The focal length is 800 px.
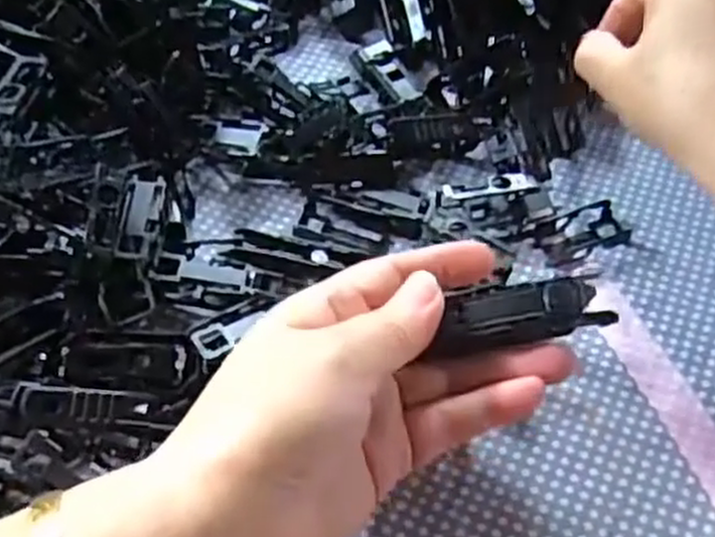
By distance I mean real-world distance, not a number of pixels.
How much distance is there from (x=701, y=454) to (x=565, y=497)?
0.180 feet

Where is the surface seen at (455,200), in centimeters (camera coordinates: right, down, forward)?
(4.2, -2.9, 34.1)

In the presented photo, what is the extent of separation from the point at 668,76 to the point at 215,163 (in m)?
0.19

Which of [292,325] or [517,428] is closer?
[292,325]

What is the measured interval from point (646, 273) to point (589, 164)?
0.204 feet

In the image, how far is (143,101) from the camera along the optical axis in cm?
33.6

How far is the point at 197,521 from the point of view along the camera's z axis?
200 mm

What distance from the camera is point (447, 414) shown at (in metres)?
0.25

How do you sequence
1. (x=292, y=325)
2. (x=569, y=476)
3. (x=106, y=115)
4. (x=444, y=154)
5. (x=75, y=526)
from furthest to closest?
1. (x=444, y=154)
2. (x=106, y=115)
3. (x=569, y=476)
4. (x=292, y=325)
5. (x=75, y=526)

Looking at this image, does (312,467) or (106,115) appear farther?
(106,115)

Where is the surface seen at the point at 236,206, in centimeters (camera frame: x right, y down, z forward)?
(-5.3, -2.7, 35.0)

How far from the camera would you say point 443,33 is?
15.44 inches

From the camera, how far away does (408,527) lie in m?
0.27

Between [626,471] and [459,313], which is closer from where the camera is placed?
[459,313]

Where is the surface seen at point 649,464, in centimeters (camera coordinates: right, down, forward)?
(10.6, 7.1, 29.1)

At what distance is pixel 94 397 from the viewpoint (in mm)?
269

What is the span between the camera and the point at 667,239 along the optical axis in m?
0.35

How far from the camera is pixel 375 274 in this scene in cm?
26.4

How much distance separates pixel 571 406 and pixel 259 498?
145 millimetres

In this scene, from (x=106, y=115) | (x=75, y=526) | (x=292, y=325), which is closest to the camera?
(x=75, y=526)

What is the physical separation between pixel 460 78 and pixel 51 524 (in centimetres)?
27.5

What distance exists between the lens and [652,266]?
1.115 ft

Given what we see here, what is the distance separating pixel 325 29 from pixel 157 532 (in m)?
0.30
